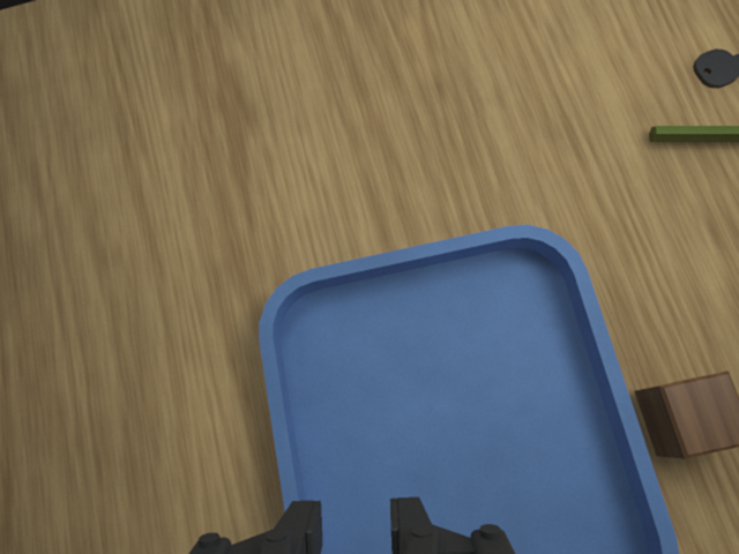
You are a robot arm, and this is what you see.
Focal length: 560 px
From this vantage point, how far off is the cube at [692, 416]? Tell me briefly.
That's 234mm.
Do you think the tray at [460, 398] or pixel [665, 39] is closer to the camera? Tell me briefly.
Looks like the tray at [460, 398].
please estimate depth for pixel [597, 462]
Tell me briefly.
257mm or so.
